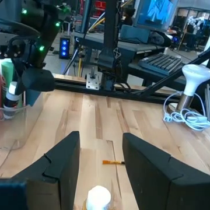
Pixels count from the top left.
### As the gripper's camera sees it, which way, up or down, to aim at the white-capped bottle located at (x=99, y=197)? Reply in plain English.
Down, in the camera frame.

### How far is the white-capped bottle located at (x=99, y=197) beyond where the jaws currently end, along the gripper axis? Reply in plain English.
The white-capped bottle located at (x=99, y=197): 7.1 cm.

